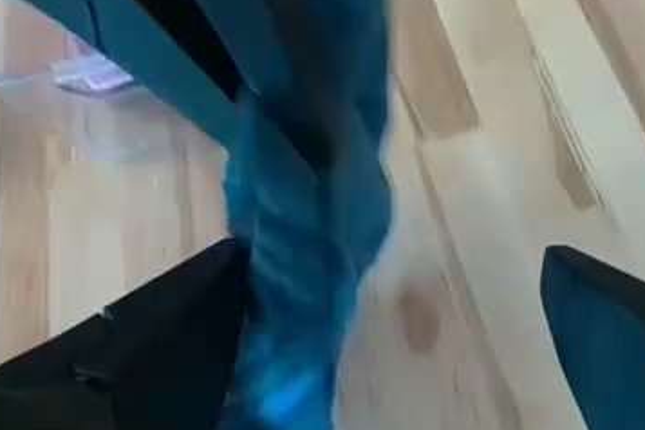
Operator: If you want to line up with the hat near <306, 205>, is it a left or a right move? Format: JSON
Robot: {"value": "left"}
Operator: you need to point at the hat near <306, 205> - up or down in your camera picture? Format: JSON
Robot: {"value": "up"}
